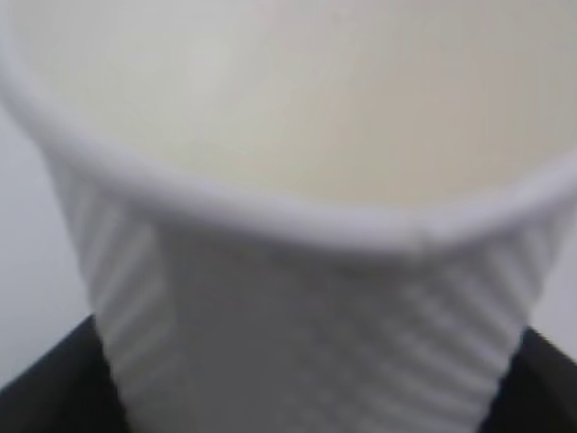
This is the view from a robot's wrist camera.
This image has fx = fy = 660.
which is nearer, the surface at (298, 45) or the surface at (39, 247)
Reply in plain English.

Of the surface at (298, 45) and the surface at (39, 247), the lower depth value goes to the surface at (298, 45).

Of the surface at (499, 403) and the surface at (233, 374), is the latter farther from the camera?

No.

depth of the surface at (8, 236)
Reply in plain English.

The range from the camera to the surface at (8, 236) is 9.4 inches.

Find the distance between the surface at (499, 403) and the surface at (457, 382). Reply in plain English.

As the crow flies, the surface at (499, 403) to the surface at (457, 382) is 1.2 inches.

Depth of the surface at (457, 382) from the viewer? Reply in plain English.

From the viewpoint of this photo, the surface at (457, 382) is 3.1 inches away.

